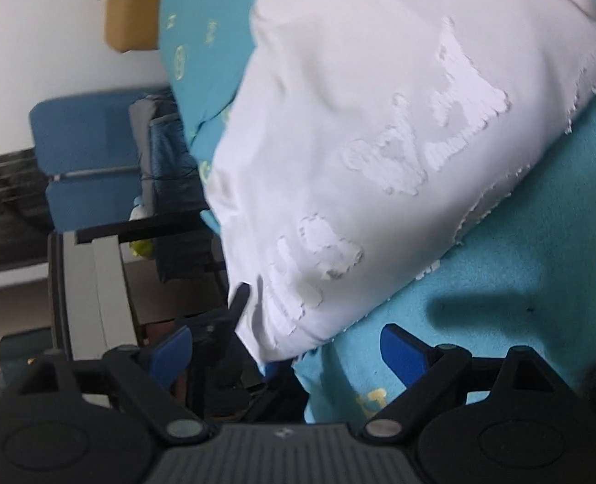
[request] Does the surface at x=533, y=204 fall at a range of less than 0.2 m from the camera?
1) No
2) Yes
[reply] 2
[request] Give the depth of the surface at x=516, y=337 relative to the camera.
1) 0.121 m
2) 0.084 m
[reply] 1
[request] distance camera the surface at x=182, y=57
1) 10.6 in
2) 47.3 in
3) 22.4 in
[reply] 3
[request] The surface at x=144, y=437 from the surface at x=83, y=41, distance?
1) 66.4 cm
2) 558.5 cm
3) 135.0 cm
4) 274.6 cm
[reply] 3
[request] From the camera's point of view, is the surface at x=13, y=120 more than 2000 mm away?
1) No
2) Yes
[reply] 1
